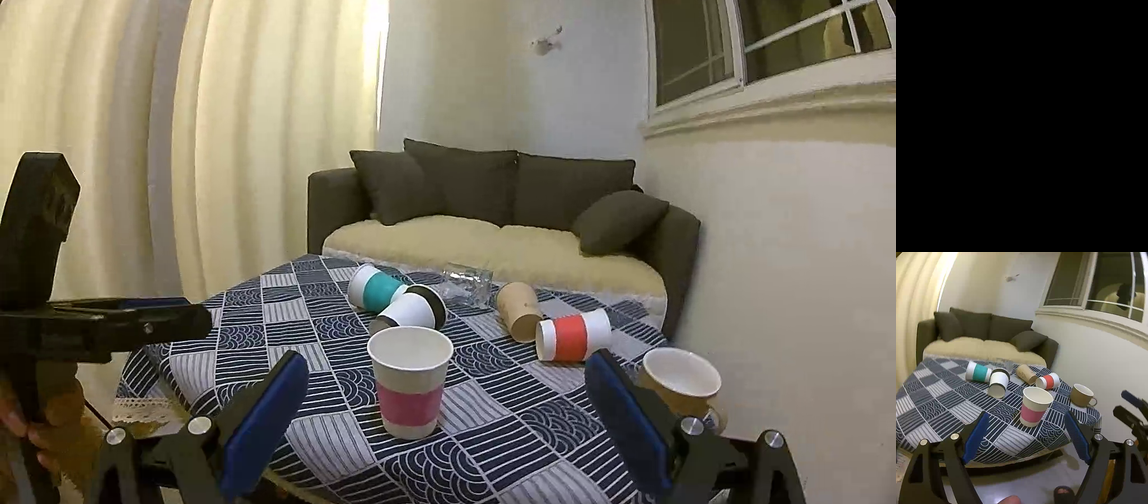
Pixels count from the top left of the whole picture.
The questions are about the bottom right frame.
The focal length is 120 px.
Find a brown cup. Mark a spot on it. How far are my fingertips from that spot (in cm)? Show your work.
Where the fingertips would meet: pixel (1027, 413), depth ~ 13.1 cm
Brown cup: pixel (1026, 373), depth ~ 52.7 cm
Ahead = object depth - fingertip depth = 52.7 - 13.1 = 39.6 cm
Right of the fingertips ~ -0.7 cm
Down from the fingertips ~ -7.0 cm
Straight-line distance = sqrt(ahead**2 + right**2 + down**2) = sqrt(39.6**2 + (-0.7)**2 + (-7.0)**2) = 40.2 cm
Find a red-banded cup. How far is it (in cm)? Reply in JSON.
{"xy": [1047, 381], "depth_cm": 50.8}
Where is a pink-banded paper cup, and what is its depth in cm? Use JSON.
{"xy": [1035, 406], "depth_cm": 27.0}
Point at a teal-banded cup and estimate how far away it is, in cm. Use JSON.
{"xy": [978, 373], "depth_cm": 41.0}
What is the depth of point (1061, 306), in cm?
110.4
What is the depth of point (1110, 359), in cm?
68.2
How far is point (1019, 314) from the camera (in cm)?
148.2
